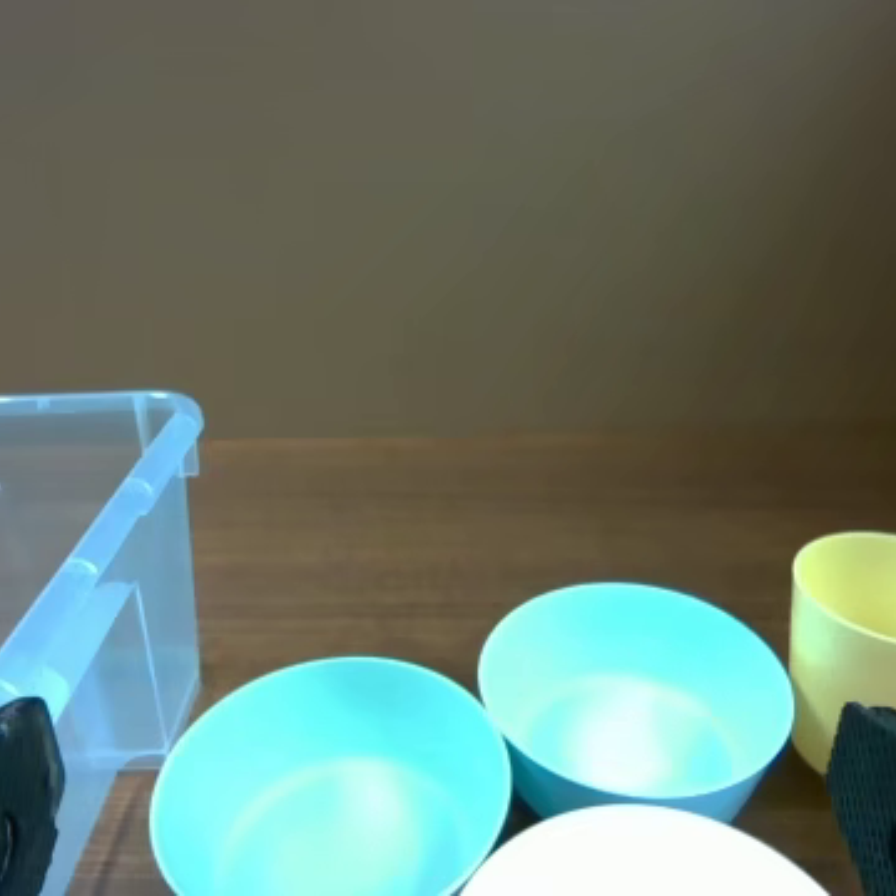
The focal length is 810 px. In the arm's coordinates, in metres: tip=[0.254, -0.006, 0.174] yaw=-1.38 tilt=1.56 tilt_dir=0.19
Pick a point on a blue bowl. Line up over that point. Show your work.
Blue bowl: pixel (332, 792)
Where the gripper would land: below the picture
Offset right in the picture ≈ -0.055 m
Offset up in the picture ≈ 0.158 m
Picture right, in the arm's axes = (cos(yaw), sin(yaw)) = (cos(-1.38), sin(-1.38)) = (0.190, -0.982)
Picture up, in the arm's axes = (-sin(yaw), cos(yaw)) = (0.982, 0.190)
Move = offset right × picture right + offset up × picture up = -0.055 × (0.190, -0.982) + 0.158 × (0.982, 0.190) = (0.145, 0.084) m
New position = tip + move = (0.254, -0.006) + (0.145, 0.084) = (0.399, 0.078) m
Distance to move = √(0.145² + 0.084²) = 0.168 m
Lined up already (within 0.02 m)? 0.168 ≥ 0.02, so no
